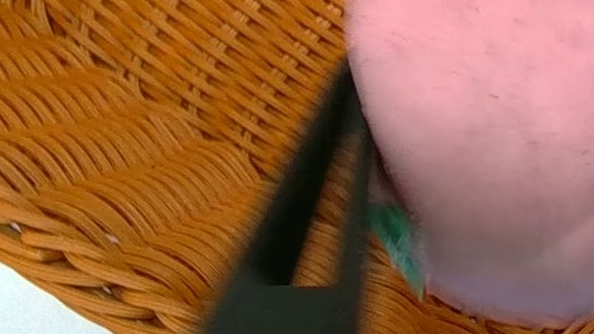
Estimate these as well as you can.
camera depth of the surface at (39, 258): 157 mm
camera range gap the surface at (38, 69) over the surface at (127, 293): 75 mm
camera distance difference the surface at (217, 127) vs the surface at (57, 276): 82 mm
the surface at (161, 85) distance to camera: 242 mm
the surface at (240, 197) z-depth: 215 mm
distance between the surface at (39, 258) and the surface at (161, 85): 97 mm
